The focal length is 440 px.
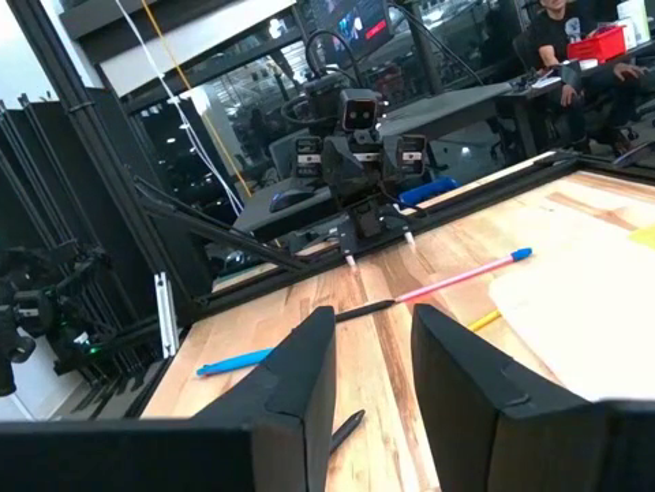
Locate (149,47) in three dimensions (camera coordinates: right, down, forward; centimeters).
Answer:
(-145.3, -161.9, 358.2)

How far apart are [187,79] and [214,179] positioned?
0.869m

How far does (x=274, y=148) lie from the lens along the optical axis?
3.684 meters

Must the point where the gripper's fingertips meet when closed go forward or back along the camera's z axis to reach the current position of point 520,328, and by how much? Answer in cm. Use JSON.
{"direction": "forward", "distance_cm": 30.1}

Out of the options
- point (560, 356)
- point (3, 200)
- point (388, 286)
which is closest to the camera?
point (560, 356)

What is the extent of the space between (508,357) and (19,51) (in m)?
4.124

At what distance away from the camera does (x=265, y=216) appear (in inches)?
45.64

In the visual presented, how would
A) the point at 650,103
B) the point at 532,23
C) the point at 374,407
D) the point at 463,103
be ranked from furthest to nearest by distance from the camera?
the point at 650,103 > the point at 532,23 > the point at 463,103 > the point at 374,407

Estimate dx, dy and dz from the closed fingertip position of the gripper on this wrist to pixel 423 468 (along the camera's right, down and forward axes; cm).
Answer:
(5.8, 14.0, 20.4)

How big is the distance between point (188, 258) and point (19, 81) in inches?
128.60

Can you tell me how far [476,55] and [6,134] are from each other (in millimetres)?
3034

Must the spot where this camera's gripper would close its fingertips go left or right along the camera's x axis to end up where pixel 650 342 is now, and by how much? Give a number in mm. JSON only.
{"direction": "right", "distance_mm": 236}

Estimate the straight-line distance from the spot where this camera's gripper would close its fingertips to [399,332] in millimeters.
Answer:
399

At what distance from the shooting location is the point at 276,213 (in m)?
1.142

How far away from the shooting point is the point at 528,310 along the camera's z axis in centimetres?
43.1

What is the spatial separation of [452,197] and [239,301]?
0.435 meters

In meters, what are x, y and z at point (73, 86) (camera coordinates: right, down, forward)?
(-0.399, -0.249, 0.687)

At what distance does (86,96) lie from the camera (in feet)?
2.308

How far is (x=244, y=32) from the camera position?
3702 mm

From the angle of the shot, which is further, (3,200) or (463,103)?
(3,200)

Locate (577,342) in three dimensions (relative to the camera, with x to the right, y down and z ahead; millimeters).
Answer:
(208, 80, 365)

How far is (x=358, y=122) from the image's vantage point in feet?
1.974

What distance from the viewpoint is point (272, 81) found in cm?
378.7

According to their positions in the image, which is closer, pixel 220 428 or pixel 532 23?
pixel 220 428

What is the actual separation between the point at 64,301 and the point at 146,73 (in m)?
3.354

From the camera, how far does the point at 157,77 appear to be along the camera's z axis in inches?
143.08
